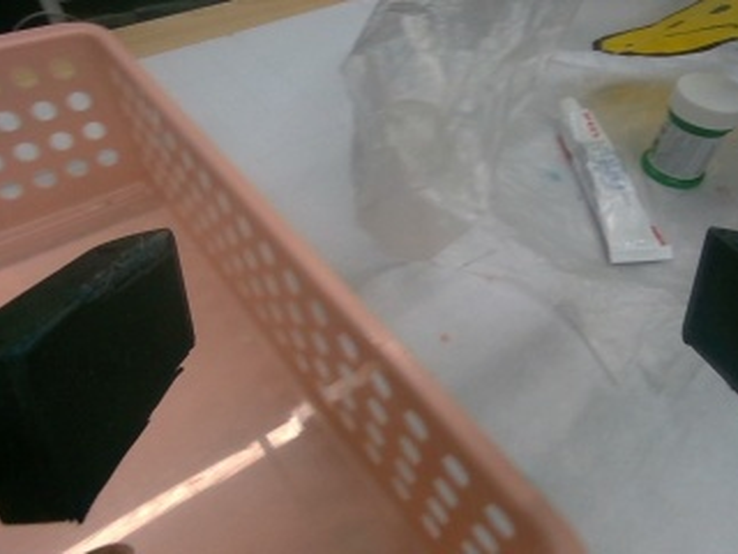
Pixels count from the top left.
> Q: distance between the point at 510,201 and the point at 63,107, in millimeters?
Roughly 227 mm in a straight line.
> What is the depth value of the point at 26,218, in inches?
About 10.2 in.
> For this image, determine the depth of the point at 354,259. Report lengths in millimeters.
I'd estimate 255 mm.
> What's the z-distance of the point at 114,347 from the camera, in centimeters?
About 6.9 cm from the camera.
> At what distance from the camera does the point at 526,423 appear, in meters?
The depth is 0.200 m.
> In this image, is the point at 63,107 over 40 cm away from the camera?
No.
